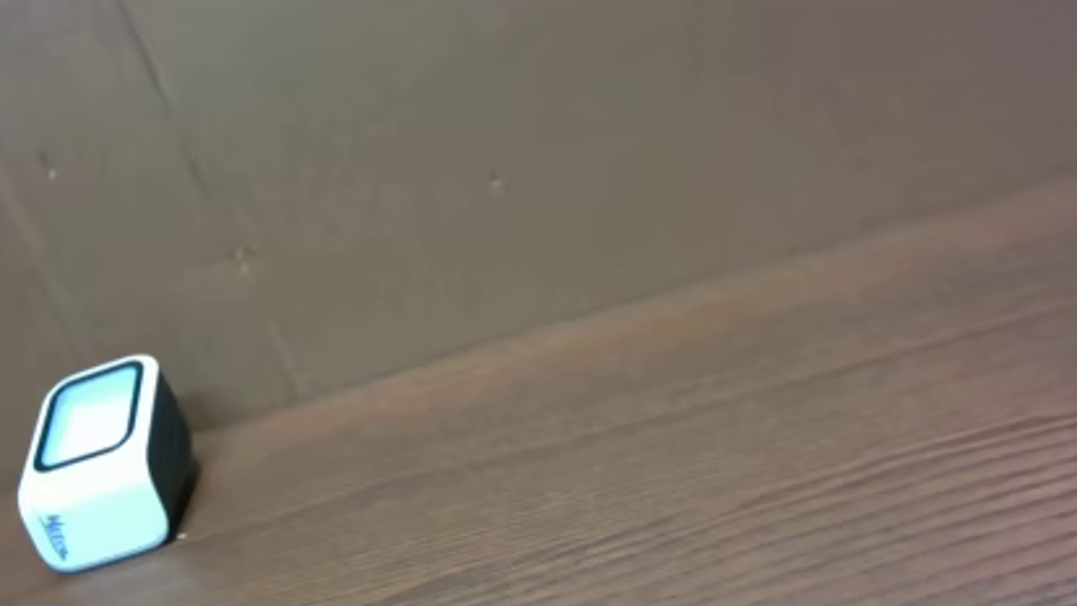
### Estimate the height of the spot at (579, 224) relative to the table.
2.7 inches.

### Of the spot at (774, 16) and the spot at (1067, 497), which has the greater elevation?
The spot at (774, 16).

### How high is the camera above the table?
10.0 inches.

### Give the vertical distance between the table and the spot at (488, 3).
8.9 inches.

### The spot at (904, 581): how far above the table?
0.0 inches.

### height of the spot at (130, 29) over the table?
11.2 inches.

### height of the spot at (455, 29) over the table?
8.5 inches.

